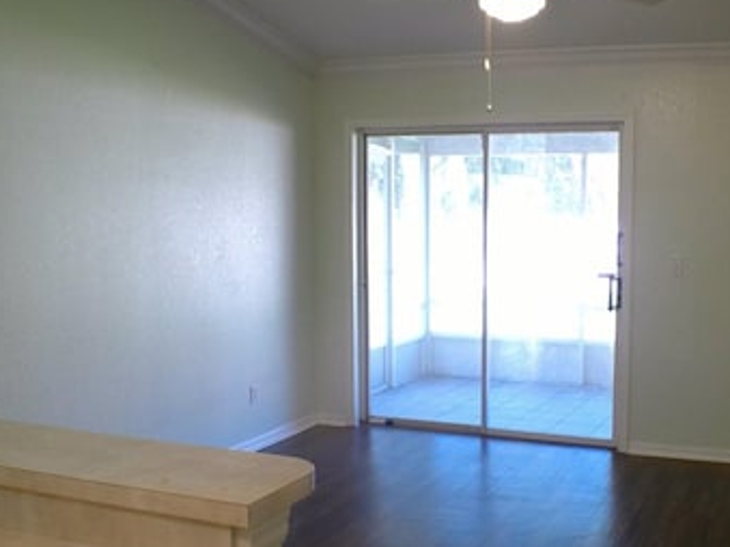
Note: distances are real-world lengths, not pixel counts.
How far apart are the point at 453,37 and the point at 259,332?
2.21m

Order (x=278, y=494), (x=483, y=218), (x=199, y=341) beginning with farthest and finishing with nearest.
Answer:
(x=483, y=218), (x=199, y=341), (x=278, y=494)

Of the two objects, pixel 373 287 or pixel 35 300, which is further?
pixel 373 287

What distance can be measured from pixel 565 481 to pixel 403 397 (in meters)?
1.76

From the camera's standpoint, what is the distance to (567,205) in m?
5.25

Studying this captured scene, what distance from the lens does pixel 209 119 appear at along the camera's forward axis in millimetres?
4682

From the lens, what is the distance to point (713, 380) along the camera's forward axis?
15.9ft

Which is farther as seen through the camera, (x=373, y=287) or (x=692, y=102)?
(x=373, y=287)

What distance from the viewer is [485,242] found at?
5.51 m

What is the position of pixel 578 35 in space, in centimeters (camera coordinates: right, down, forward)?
(128, -142, 478)

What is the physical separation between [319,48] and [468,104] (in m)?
1.07

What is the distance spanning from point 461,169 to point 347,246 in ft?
3.19

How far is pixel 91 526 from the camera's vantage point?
59.8 inches

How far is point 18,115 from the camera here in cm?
350

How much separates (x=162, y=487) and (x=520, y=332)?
434 cm

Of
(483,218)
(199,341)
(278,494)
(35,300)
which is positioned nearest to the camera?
(278,494)

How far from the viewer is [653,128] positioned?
16.1 ft

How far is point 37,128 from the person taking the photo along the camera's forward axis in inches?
141

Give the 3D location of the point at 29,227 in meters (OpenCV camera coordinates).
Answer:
(-1.40, -0.19, 3.54)

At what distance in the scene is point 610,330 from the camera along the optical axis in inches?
205

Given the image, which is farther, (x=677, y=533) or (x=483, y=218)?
(x=483, y=218)

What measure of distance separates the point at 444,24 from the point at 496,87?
2.10 ft

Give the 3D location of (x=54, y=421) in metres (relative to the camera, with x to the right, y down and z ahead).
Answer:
(-1.35, 0.65, 3.66)
